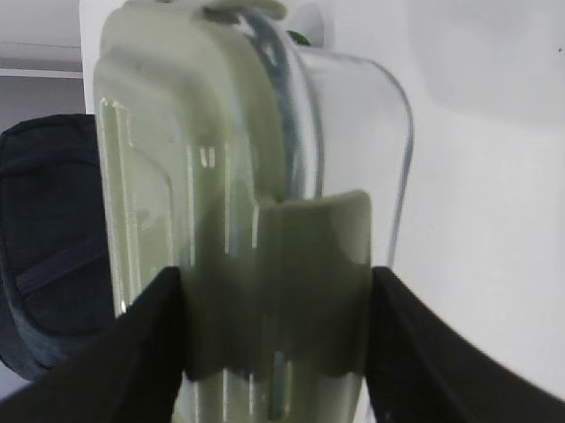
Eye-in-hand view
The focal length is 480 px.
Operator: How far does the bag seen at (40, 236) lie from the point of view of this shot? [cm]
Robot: Roughly 36.9cm from the viewpoint.
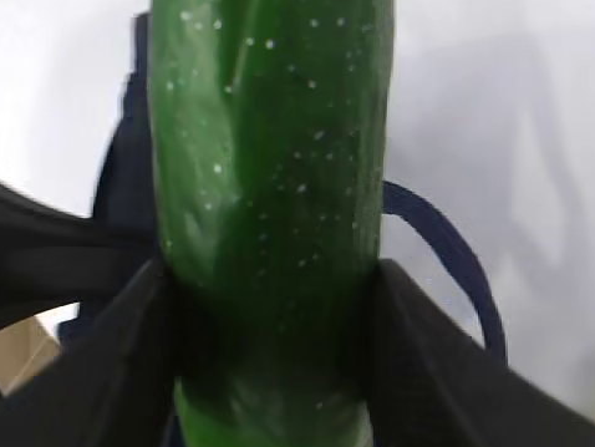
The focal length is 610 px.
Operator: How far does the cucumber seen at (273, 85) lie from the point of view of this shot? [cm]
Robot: Roughly 9.2cm from the viewpoint.
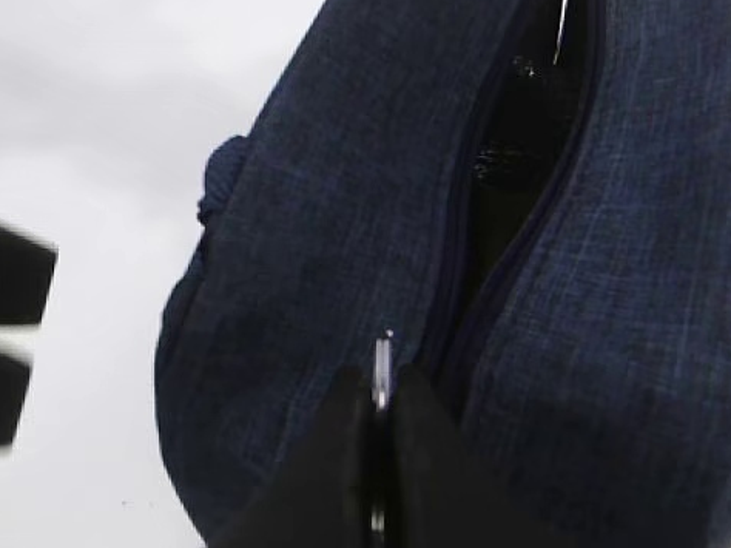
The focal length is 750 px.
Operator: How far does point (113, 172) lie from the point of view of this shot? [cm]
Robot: Roughly 48.5cm from the viewpoint.
